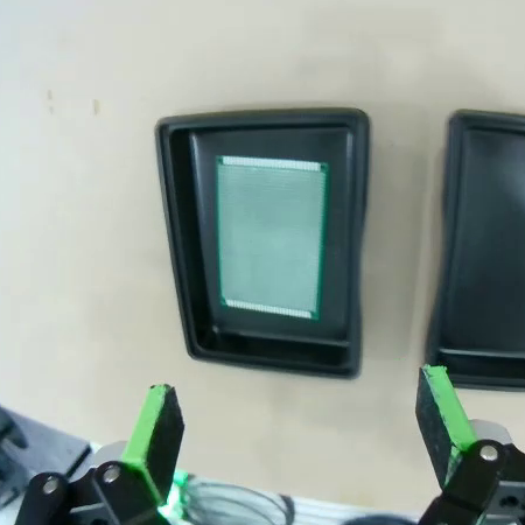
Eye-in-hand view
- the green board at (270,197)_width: 3 in
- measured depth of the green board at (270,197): 11 in
